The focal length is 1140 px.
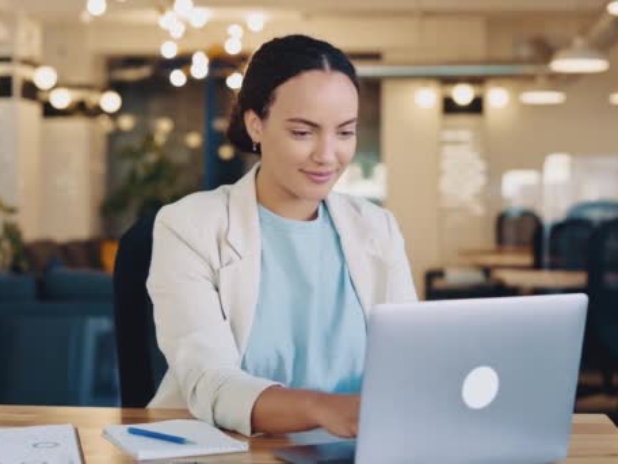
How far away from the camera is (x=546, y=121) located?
41.3 feet

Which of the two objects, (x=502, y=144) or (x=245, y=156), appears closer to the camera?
(x=502, y=144)

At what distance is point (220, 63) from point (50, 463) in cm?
1242

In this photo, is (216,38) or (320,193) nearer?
(320,193)

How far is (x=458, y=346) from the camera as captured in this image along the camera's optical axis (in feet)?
4.83

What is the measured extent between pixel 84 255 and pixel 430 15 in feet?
14.7

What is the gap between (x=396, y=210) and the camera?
1298cm

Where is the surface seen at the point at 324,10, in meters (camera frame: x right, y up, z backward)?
(0.15, 2.13, -10.96)

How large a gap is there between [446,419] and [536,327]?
175 mm

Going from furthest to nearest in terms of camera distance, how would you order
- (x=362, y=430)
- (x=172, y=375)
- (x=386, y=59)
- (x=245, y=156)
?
(x=245, y=156)
(x=386, y=59)
(x=172, y=375)
(x=362, y=430)

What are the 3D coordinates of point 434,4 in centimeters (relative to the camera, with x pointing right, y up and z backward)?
(117, 211, -1066)

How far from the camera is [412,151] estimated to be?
1290 centimetres

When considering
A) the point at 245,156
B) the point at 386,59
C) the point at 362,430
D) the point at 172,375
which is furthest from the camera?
the point at 245,156

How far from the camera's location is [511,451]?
1.59 meters

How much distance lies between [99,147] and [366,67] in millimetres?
4018

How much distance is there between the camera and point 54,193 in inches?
524

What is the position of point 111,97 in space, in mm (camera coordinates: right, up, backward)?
(-2191, 1499, -12644)

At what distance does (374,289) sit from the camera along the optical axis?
2193 millimetres

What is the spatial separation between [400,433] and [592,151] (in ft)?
37.2

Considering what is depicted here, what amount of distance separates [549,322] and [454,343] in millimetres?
161

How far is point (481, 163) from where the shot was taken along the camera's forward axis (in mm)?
12731

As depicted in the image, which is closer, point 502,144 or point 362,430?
point 362,430

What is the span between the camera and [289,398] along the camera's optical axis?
173 centimetres
